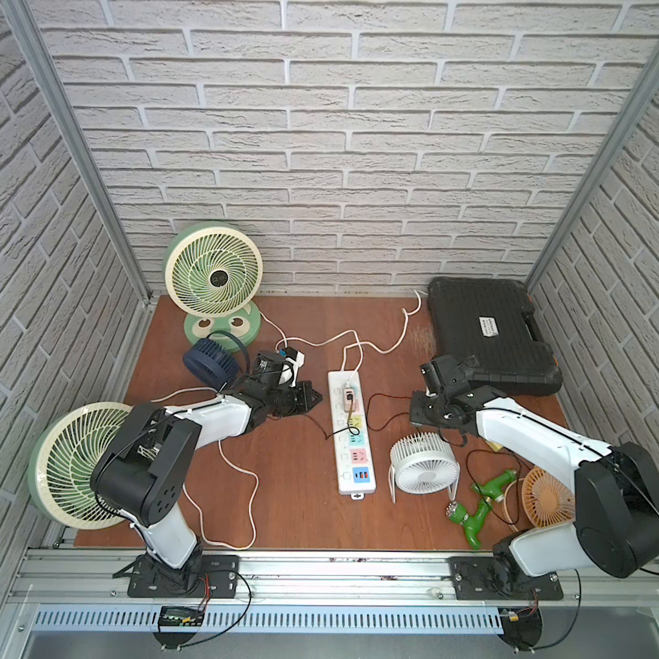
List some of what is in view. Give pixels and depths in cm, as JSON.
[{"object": "white small desk fan", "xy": [422, 463], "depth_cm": 77.1}, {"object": "navy blue small fan", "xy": [209, 361], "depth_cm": 92.4}, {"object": "black tool case", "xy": [490, 318], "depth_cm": 107.9}, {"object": "white power strip", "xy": [355, 473], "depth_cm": 85.7}, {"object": "white power cable", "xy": [226, 545], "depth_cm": 78.0}]
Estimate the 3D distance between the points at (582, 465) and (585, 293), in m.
0.683
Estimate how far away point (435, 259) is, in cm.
116.8
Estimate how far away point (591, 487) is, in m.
0.440
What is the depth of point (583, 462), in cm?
47.0
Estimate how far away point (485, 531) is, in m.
0.810
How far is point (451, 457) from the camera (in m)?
0.800
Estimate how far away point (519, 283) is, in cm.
117.9
